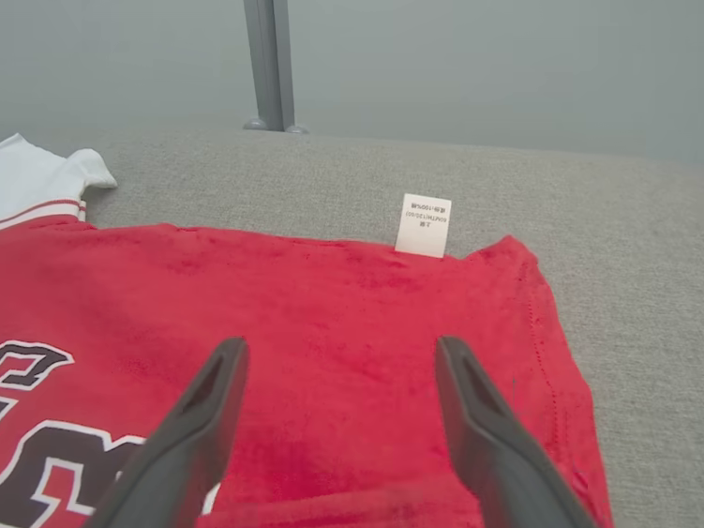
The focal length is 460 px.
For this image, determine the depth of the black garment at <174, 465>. I can't tell, because I don't see any black garment.
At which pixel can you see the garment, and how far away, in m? <296, 308>, 0.213 metres
